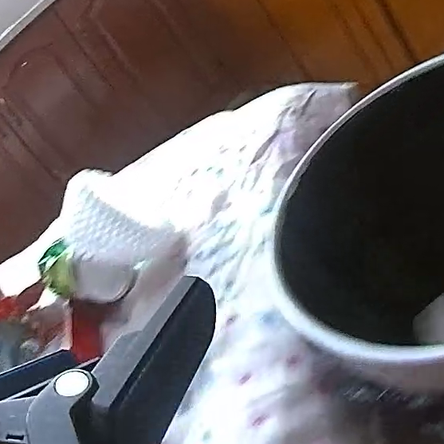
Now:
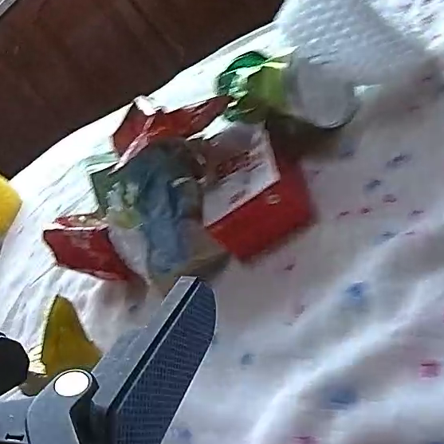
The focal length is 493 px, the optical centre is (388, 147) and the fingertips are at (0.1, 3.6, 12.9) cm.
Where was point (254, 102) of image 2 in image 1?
[60, 286]
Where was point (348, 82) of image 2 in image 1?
[122, 264]
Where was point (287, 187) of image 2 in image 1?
[82, 350]
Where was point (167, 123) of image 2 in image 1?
[2, 307]
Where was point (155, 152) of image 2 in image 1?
[1, 326]
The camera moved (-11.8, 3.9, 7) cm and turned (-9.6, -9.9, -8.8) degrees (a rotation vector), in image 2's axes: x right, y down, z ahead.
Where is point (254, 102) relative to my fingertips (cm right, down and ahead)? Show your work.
Match in image 1: (60, 286)
Lens distortion: too large to triangulate
Estimated depth ≈ 26.0 cm
Right of the camera ≈ -7.3 cm
Down from the camera ≈ -2.4 cm
Offset = (right, down, depth) − fingertips = (-7.3, -2.4, 26.0) − (0.1, 3.6, 12.9) = (-7.4, -6.0, 13.1) cm
Would closing now pinch that exact spot? no
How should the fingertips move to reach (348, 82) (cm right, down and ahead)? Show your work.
Match in image 1: (122, 264)
Lens distortion: too large to triangulate
Estimated depth ≈ 26.1 cm
Right of the camera = (x − centre x) × depth ÷ focal length = (348 − 388) × 26.1 ÷ 493 = -2.1 cm
Down from the camera = (y − centre y) × depth ÷ focal length = (82 − 147) × 26.1 ÷ 493 = -3.4 cm
Offset = (right, down, depth) − fingertips = (-2.1, -3.4, 26.1) − (0.1, 3.6, 12.9) = (-2.2, -7.0, 13.2) cm
Would closing now pinch that exact spot? no
